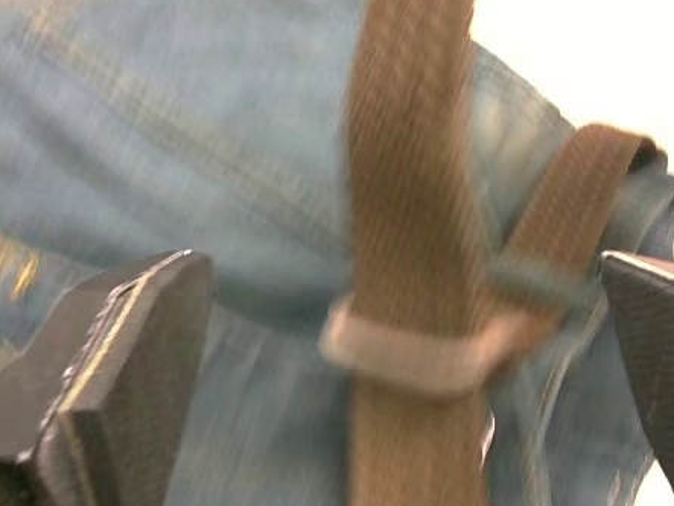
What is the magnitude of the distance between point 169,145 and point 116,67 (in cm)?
4.4

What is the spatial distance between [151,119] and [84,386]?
0.18 meters

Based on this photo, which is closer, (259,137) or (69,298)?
(69,298)

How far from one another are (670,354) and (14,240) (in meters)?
0.19

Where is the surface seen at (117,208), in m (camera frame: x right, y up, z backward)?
(-0.073, 0.015, -0.206)

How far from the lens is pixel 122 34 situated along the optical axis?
0.25 metres

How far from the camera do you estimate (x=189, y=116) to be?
21.8 centimetres

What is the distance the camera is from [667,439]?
73 mm

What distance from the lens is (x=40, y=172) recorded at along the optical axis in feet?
0.68

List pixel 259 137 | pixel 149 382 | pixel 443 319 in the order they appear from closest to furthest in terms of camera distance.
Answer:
1. pixel 149 382
2. pixel 443 319
3. pixel 259 137

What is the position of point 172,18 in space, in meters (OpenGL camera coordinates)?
(-0.070, 0.101, -0.260)

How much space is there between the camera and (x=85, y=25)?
0.816 ft

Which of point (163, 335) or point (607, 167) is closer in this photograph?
point (163, 335)

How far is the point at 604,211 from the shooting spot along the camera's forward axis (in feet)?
0.49

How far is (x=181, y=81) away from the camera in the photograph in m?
0.21

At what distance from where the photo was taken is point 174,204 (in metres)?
0.20

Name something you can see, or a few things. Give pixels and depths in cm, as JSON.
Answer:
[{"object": "buckle", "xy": [413, 354], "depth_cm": 12.6}]
